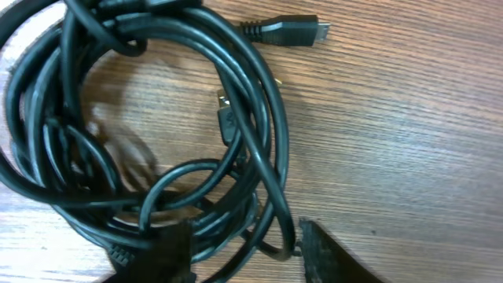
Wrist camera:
[INFO] tool-frame move to the small plug near x=292, y=30: 22 mm right, 66 mm up, 72 mm forward.
